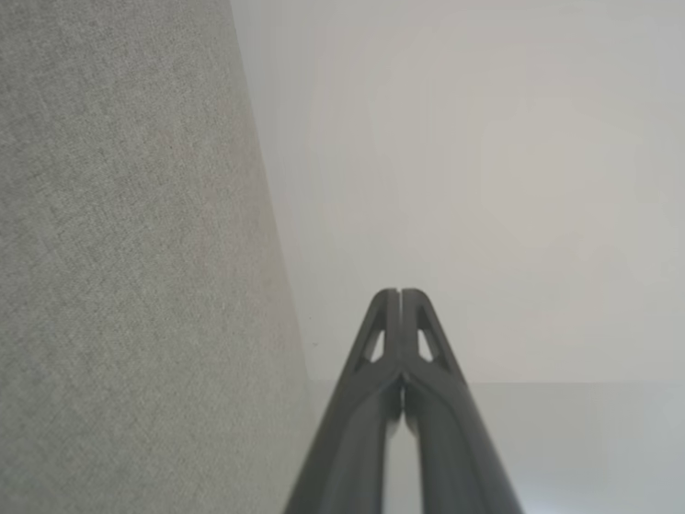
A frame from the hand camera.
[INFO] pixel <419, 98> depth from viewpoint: 39.6 centimeters.
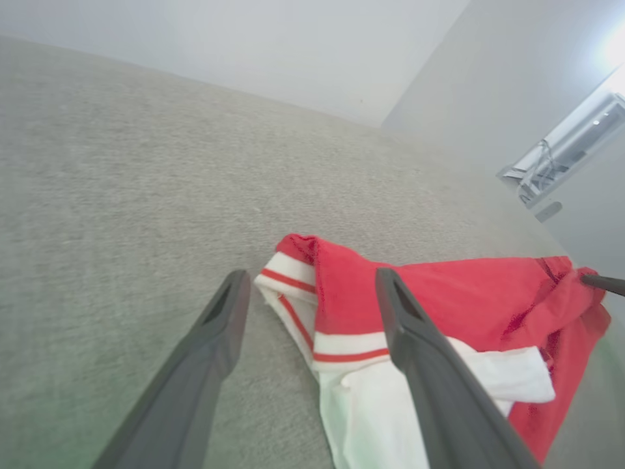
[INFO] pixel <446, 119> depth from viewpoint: 80.5 centimeters.
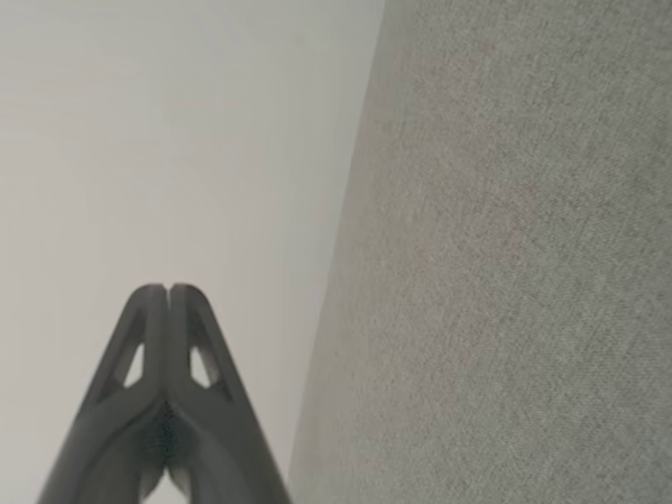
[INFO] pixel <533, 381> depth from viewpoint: 23.2 centimeters.
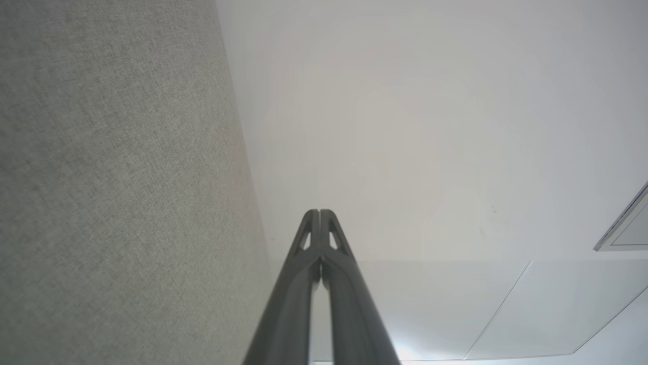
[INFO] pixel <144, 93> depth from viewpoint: 17.9 centimeters.
